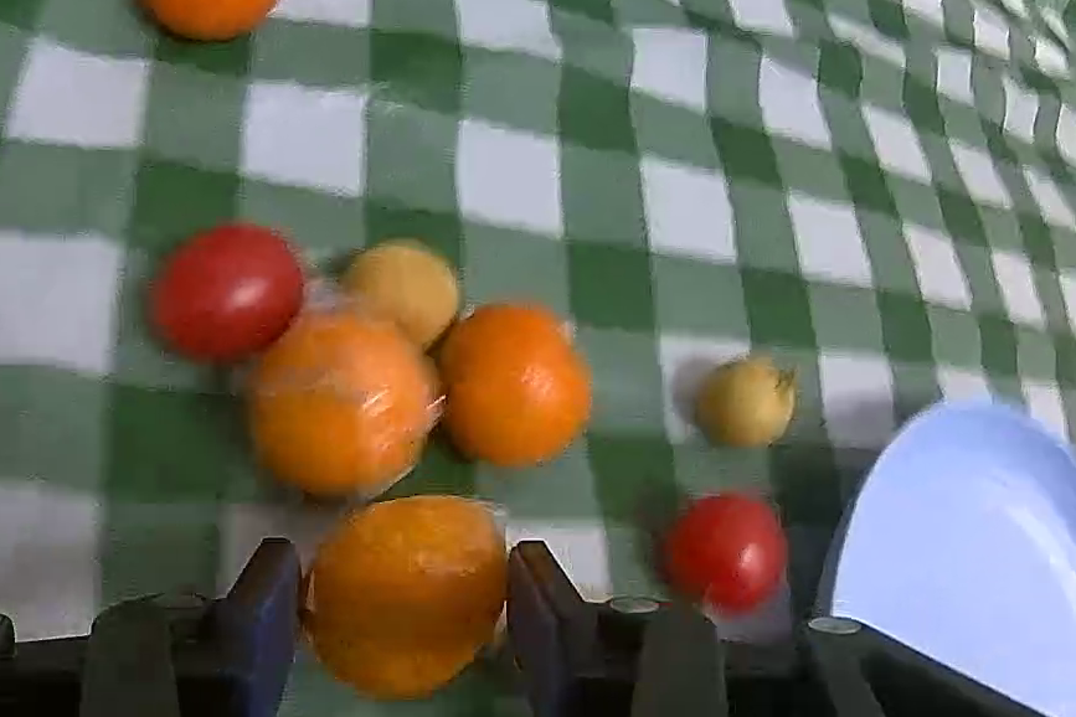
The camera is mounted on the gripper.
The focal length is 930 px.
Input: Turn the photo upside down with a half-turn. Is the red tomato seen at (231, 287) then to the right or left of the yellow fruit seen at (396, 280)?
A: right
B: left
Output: A
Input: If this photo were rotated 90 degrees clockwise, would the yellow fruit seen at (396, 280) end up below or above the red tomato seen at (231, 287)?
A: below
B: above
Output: A
